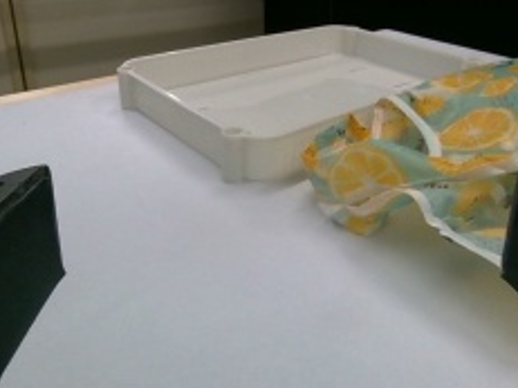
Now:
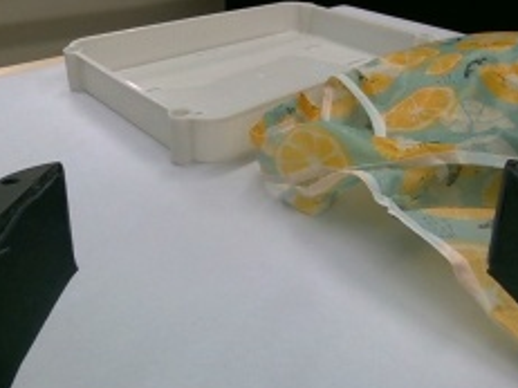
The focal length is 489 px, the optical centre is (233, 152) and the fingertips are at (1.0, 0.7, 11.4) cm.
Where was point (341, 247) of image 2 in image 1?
[395, 269]
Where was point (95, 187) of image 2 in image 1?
[147, 202]
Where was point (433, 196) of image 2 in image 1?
[489, 218]
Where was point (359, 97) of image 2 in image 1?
[413, 117]
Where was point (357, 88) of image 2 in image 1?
[410, 109]
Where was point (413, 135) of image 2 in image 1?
[470, 154]
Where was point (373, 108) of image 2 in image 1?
[427, 128]
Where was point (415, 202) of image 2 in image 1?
[470, 224]
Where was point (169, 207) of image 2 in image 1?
[221, 223]
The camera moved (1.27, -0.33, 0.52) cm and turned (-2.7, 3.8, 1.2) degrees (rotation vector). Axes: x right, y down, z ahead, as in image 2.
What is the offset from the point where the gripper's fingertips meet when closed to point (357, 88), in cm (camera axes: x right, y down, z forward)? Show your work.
Same point in image 1: (410, 109)
Lens distortion: small
With the camera's turn undone = (410, 109) rotated by (2.7, -3.8, -1.2) degrees = (374, 84)
Disparity in x = 374 - 357 = 17 px
Pixels from centre = 374 - 233 = 141 px
Depth = (focal length * move right - pixels from centre * move ahead) / disparity = (489 * 1.27 - 141 * 0.52) / 17 = (621.03 - 73.32) / 17 = 547.71 / 17 = 32.2 cm
Right of the camera = (x - centre x) * depth / focal length = (357 - 233) * 32.2 / 489 = 8.2 cm
Down from the camera = (y - centre y) * depth / focal length = (88 - 152) * 32.2 / 489 = -4.2 cm
Offset = (right, down, depth) - fingertips = (8.2, -4.2, 32.2) - (1.0, 0.7, 11.4) = (7.2, -4.9, 20.8) cm
Would closing now pinch that exact spot? no
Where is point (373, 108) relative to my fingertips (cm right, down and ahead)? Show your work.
Same point in image 1: (427, 128)
Lens distortion: small
With the camera's turn undone = (427, 128) rotated by (2.7, -3.8, -1.2) degrees = (390, 102)
Disparity in x = 390 - 373 = 17 px
Pixels from centre = 390 - 233 = 157 px
Depth = (focal length * move right - pixels from centre * move ahead) / disparity = (489 * 1.27 - 157 * 0.52) / 17 = (621.03 - 81.64) / 17 = 539.39 / 17 = 31.7 cm
Right of the camera = (x - centre x) * depth / focal length = (373 - 233) * 31.7 / 489 = 9.1 cm
Down from the camera = (y - centre y) * depth / focal length = (108 - 152) * 31.7 / 489 = -2.9 cm
Offset = (right, down, depth) - fingertips = (9.1, -2.9, 31.7) - (1.0, 0.7, 11.4) = (8.1, -3.6, 20.3) cm
Would closing now pinch that exact spot? no
